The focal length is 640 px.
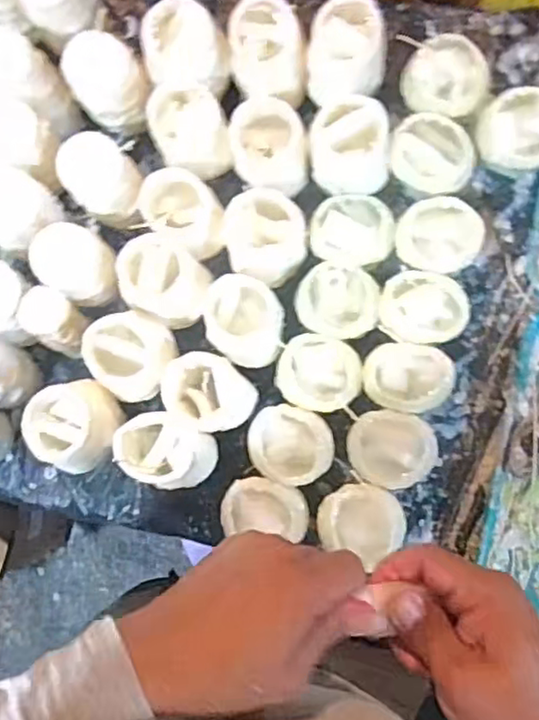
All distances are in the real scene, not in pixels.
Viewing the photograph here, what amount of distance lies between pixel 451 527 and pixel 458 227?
0.285 m

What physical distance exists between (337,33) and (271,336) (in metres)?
0.273

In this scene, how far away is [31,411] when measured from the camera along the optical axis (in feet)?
1.853

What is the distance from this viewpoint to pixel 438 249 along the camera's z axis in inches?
23.69

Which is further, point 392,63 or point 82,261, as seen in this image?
point 392,63

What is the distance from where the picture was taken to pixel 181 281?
1.992 ft

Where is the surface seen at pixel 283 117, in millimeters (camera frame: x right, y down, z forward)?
(12, -216, 580)

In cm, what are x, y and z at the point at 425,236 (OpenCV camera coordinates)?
(14.7, -11.6, 60.5)

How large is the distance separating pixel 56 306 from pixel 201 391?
0.493 feet

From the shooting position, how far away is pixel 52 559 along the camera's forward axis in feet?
4.277

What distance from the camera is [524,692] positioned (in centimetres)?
30.6

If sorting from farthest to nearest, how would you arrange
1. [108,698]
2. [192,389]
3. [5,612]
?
[5,612]
[192,389]
[108,698]

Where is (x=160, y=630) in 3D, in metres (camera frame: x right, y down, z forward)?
(-0.053, 0.131, 0.310)

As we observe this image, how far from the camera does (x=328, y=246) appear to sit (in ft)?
1.987

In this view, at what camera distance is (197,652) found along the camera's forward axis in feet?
0.991

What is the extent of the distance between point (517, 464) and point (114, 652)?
42.2 cm

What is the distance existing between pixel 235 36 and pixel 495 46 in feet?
0.891

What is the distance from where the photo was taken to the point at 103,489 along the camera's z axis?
65.4 centimetres

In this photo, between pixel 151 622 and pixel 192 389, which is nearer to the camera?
pixel 151 622

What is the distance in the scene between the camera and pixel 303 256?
61.4 centimetres

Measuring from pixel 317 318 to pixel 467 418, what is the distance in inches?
7.03

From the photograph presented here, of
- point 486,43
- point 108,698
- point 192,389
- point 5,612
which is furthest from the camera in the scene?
point 5,612

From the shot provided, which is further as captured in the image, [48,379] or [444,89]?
[48,379]
